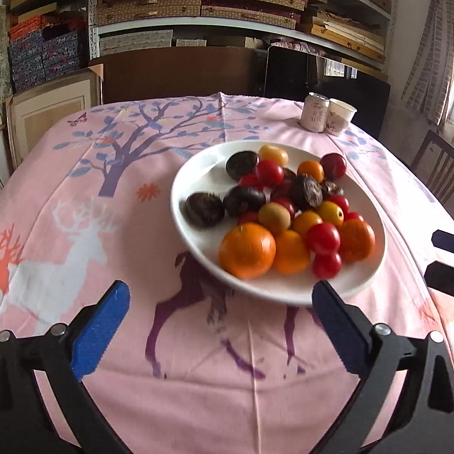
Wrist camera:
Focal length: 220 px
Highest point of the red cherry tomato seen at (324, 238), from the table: 0.06 m
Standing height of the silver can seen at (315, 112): 0.08 m
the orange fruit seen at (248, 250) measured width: 0.04 m
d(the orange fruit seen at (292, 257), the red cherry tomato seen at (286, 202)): 0.06 m
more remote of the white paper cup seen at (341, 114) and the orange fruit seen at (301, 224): the white paper cup
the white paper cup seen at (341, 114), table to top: 0.08 m
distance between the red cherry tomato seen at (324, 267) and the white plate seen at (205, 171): 0.18 m
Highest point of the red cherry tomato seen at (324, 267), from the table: 0.03 m
